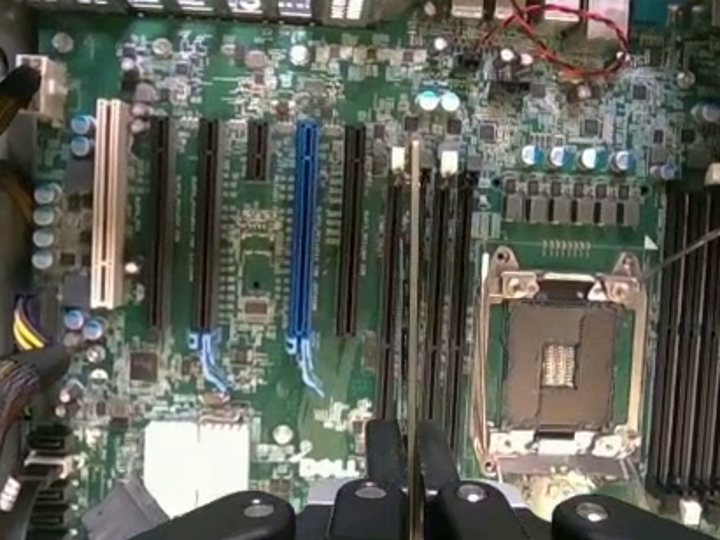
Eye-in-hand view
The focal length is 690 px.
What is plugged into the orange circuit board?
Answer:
The circuit board is green, not orange.
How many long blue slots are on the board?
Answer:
There is one long blue slot.
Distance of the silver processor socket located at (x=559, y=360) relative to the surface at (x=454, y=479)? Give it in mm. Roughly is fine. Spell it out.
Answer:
One hundred ninety-six millimetres
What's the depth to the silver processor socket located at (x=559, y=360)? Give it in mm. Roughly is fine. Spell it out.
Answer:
Three hundred seven millimetres
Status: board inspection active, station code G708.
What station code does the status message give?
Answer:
G708
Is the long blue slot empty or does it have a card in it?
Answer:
It is empty.
